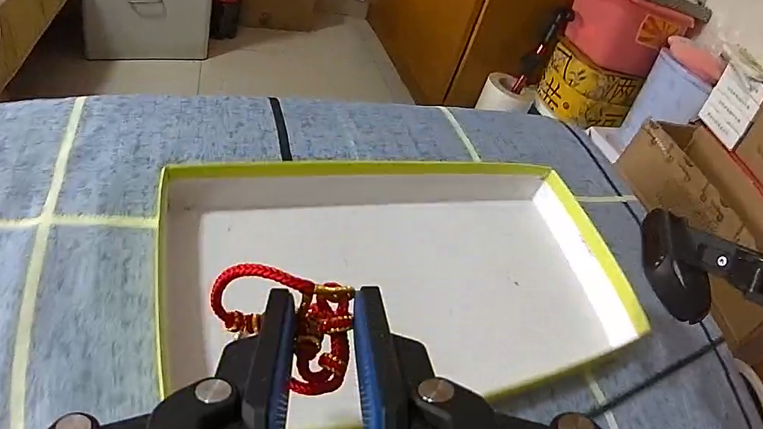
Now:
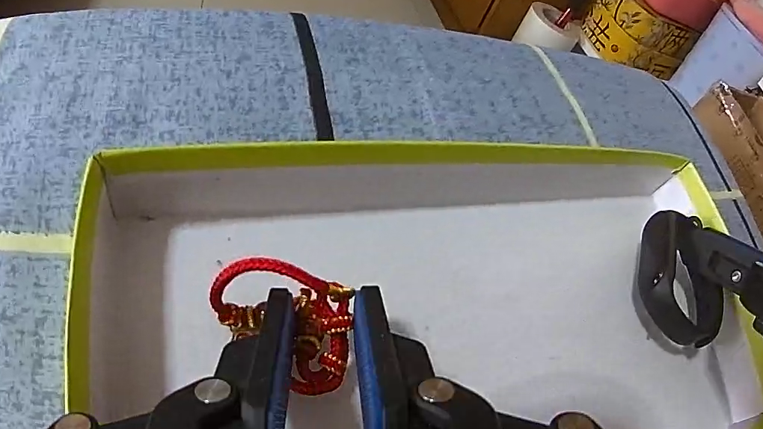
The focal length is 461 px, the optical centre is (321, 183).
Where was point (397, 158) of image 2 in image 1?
[325, 171]
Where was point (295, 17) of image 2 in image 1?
[271, 100]
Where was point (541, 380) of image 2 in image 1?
[424, 298]
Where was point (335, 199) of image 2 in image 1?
[292, 197]
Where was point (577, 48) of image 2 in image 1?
[532, 109]
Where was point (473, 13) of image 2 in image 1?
[438, 87]
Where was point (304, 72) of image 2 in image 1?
[276, 132]
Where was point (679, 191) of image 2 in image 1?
[548, 192]
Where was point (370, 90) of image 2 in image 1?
[316, 141]
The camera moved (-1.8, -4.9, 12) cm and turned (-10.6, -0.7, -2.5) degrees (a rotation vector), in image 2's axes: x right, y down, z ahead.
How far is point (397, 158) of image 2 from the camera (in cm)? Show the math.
In image 1: (325, 171)
Lens distortion: small
With the camera's turn undone = (325, 171) rotated by (10.6, 0.7, 2.5) degrees = (333, 85)
Shift in y = 85 - 158 = -73 px
Pixels from centre = 85 - 183 = -98 px
Depth = (focal length * move down - pixels from centre * move ahead) / shift = (461 * (-4.9) - (-98) * 12) / (-73) = (-2258.9 - (-1176)) / (-73) = -1082.9 / (-73) = 14.8 cm
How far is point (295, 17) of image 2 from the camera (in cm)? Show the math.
In image 1: (271, 100)
Lens distortion: too large to triangulate
Depth by eye ≈ 22.1 cm
